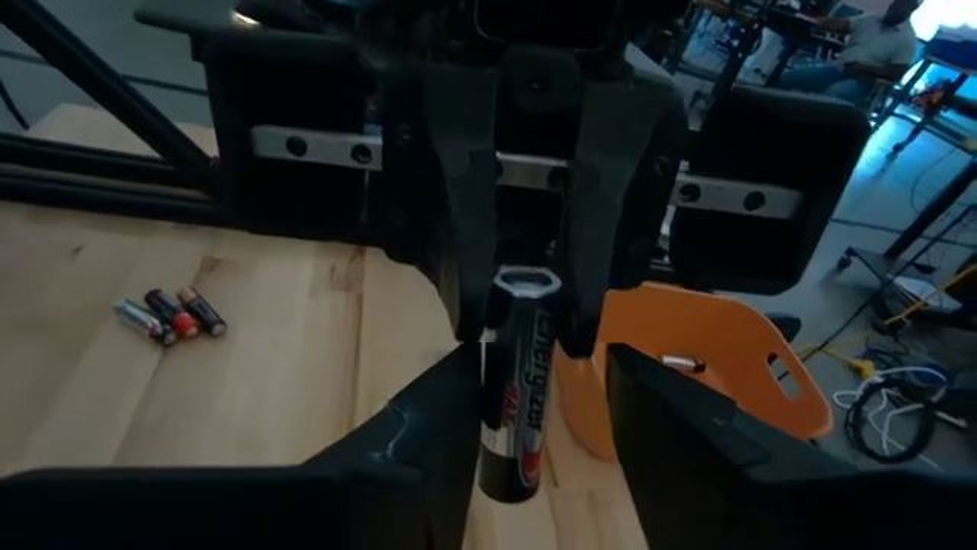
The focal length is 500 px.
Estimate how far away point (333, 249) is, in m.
0.48
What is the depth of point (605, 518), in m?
0.35
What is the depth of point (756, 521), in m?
0.05
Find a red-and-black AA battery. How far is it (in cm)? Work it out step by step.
Pixel: (516, 440)
Edges: (486, 382), (547, 387)
Apparent span = √((547 − 486)² + (387 − 382)²) = 61 px
Actual span ≈ 1.2 cm
Depth = focal length × actual span ÷ apparent span = 500 × 1.2 ÷ 61 = 9.8 cm
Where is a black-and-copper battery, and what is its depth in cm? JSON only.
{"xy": [133, 313], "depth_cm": 35.4}
